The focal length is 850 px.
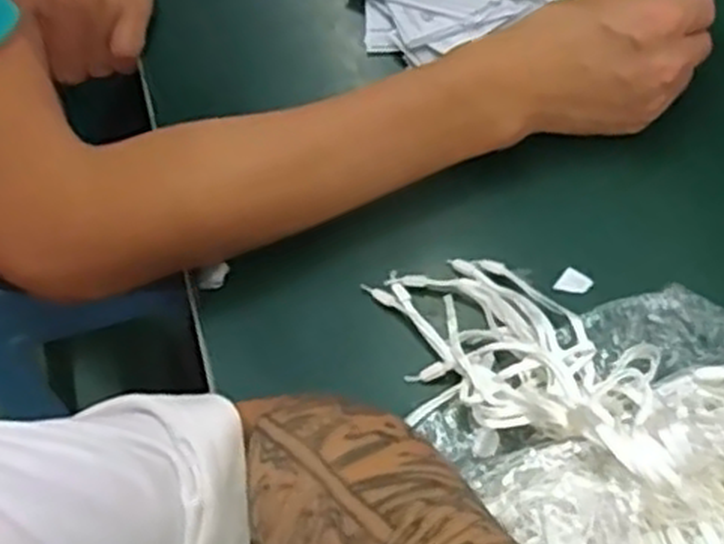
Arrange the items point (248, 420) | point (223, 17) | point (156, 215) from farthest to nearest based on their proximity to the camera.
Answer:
point (223, 17) → point (156, 215) → point (248, 420)

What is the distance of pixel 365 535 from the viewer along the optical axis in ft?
0.83

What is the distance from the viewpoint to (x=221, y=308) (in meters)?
0.49

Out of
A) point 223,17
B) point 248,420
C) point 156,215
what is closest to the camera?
point 248,420

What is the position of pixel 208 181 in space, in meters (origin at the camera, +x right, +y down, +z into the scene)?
(-0.073, -0.044, 0.447)

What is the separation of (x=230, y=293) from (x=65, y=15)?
20.1 cm

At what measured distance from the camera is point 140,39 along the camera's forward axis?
57.4 centimetres

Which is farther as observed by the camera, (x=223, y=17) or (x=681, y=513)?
(x=223, y=17)

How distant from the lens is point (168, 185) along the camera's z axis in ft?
1.46

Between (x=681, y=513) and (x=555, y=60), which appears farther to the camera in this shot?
(x=555, y=60)

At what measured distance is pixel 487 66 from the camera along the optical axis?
0.46 meters

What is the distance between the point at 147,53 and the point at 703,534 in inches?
17.60

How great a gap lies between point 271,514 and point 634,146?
0.32 metres

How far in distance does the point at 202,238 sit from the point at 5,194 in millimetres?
88

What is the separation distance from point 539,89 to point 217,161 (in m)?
0.17

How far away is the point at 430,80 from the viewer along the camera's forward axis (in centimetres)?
46.3

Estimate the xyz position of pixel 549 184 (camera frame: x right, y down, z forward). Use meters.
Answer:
(0.110, -0.051, 0.492)

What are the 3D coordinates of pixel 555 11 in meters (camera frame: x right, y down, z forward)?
(0.108, -0.144, 0.472)

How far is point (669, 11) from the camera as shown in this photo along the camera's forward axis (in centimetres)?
45.3

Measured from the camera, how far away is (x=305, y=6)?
0.59m

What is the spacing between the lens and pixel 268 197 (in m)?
0.45

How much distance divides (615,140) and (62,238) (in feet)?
1.00
